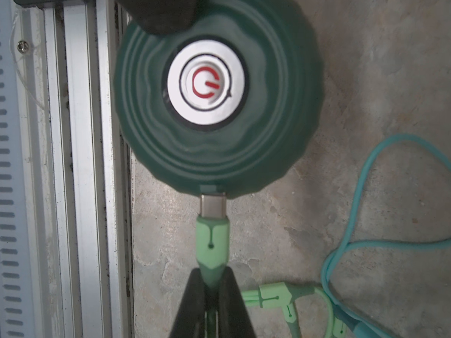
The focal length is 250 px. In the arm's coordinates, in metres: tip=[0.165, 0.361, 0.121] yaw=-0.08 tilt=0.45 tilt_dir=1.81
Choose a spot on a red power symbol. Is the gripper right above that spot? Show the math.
Red power symbol: pixel (204, 68)
Where the gripper would land: (231, 198)
Gap right in the picture ~ -0.001 m
Gap up in the picture ~ 0.070 m
Picture right, in the arm's axes = (cos(yaw), sin(yaw)) = (cos(-0.08), sin(-0.08)) = (0.997, -0.080)
Picture up, in the arm's axes = (-sin(yaw), cos(yaw)) = (0.080, 0.997)
Move = gap right * picture right + gap up * picture up = -0.001 * (0.997, -0.080) + 0.070 * (0.080, 0.997) = (0.005, 0.070) m
New position = tip + move = (0.165, 0.361) + (0.005, 0.070) = (0.170, 0.431) m
Length of the move = sqrt(0.005**2 + 0.070**2) = 0.070 m
Lined up (within 0.02 m)? 0.070 >= 0.02, so no
